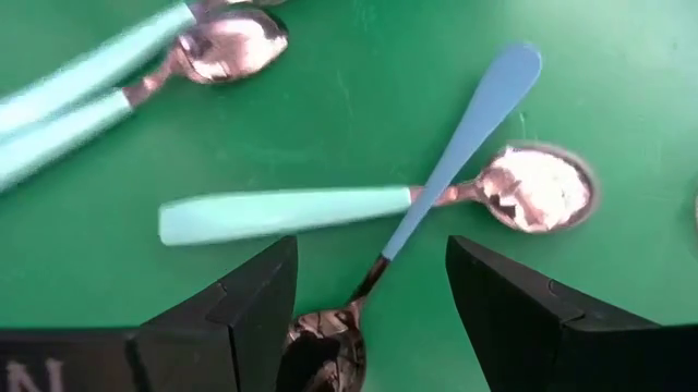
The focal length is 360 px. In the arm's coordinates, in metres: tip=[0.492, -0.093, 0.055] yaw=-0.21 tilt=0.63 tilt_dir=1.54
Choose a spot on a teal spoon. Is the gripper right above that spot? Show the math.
Teal spoon: at (360, 207)
Where the gripper would land: (384, 261)
Gap right in the picture ≈ -0.010 m
Gap up in the picture ≈ 0.021 m
Picture right, in the arm's axes = (cos(yaw), sin(yaw)) = (cos(-0.21), sin(-0.21)) = (0.978, -0.208)
Picture up, in the arm's axes = (-sin(yaw), cos(yaw)) = (0.208, 0.978)
Move = gap right × picture right + gap up × picture up = -0.010 × (0.978, -0.208) + 0.021 × (0.208, 0.978) = (-0.005, 0.023) m
New position = tip + move = (0.492, -0.093) + (-0.005, 0.023) = (0.487, -0.070) m
Length of the move = √((-0.005)² + 0.023²) = 0.024 m
Lined up (within 0.02 m)? 0.024 ≥ 0.02, so no
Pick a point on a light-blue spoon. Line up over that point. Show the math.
Light-blue spoon: at (458, 143)
Where the gripper would land: (384, 261)
Gap right in the picture ≈ 0.033 m
Gap up in the picture ≈ 0.049 m
Picture right, in the arm's axes = (cos(yaw), sin(yaw)) = (cos(-0.21), sin(-0.21)) = (0.978, -0.208)
Picture up, in the arm's axes = (-sin(yaw), cos(yaw)) = (0.208, 0.978)
Move = gap right × picture right + gap up × picture up = 0.033 × (0.978, -0.208) + 0.049 × (0.208, 0.978) = (0.042, 0.041) m
New position = tip + move = (0.492, -0.093) + (0.042, 0.041) = (0.534, -0.052) m
Length of the move = √(0.042² + 0.041²) = 0.059 m
Lined up already (within 0.02 m)? 0.059 ≥ 0.02, so no
